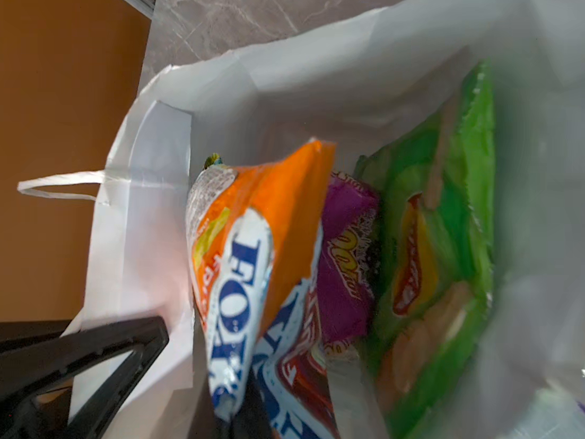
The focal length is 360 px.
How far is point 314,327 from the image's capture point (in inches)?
4.61

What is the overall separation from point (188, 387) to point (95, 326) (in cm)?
5.9

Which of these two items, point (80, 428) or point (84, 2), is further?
point (84, 2)

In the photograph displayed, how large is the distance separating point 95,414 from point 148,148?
110 millimetres

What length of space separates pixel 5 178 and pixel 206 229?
55.7 cm

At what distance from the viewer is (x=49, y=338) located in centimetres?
14.1

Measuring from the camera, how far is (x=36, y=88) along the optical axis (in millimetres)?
483

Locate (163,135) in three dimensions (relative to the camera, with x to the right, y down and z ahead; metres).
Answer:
(-0.062, -0.038, 0.160)

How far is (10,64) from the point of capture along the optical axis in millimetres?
446

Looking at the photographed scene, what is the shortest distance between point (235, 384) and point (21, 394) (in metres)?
0.098

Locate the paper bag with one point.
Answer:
(338,49)

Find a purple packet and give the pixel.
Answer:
(346, 264)

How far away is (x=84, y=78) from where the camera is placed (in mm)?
549

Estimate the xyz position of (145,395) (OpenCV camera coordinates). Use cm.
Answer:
(-7.1, 7.7, 16.9)

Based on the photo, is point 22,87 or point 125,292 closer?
point 125,292

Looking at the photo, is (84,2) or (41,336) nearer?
(41,336)

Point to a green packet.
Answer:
(443, 254)

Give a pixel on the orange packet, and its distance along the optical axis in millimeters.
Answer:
[244,254], 74 millimeters

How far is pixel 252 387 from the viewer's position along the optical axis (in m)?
0.085

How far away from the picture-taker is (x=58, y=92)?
51.3 cm

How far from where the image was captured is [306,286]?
0.318 feet
